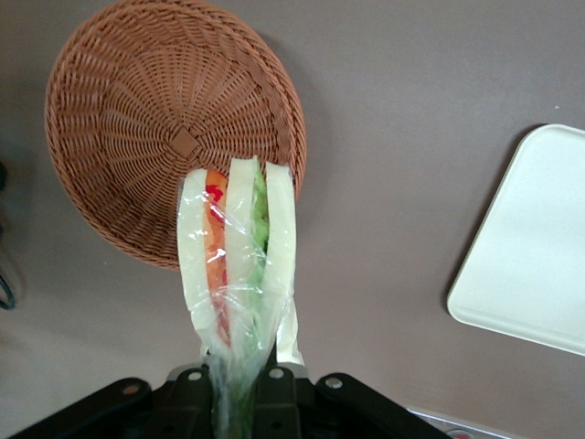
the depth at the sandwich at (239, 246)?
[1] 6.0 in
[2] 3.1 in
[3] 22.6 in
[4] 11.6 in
1
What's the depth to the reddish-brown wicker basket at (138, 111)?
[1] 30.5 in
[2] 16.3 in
2
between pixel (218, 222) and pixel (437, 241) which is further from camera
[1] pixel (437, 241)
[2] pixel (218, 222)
1
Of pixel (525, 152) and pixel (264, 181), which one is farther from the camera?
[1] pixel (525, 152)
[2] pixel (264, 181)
1
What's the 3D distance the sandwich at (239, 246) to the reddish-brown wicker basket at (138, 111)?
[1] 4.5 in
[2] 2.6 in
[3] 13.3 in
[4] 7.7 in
3
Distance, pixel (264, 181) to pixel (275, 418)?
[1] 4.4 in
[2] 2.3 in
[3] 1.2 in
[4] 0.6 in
1
